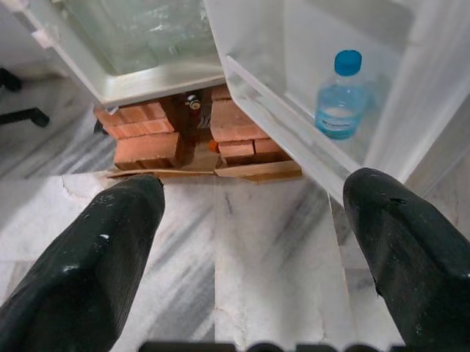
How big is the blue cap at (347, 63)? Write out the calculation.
Real size: about 2.8 cm
Edges: (334, 63), (360, 63)
Size in the image = 360 - 334 = 26 px
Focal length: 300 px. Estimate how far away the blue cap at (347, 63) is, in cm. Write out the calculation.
Distance = focal length * real size / size in the image = 300 * 2.8 / 26 = 32.3 cm
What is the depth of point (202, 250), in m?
0.817
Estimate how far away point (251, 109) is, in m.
0.598
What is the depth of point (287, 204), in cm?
82.9
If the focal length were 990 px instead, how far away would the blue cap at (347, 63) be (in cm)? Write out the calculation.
Distance = focal length * real size / size in the image = 990 * 2.8 / 26 = 106.6 cm
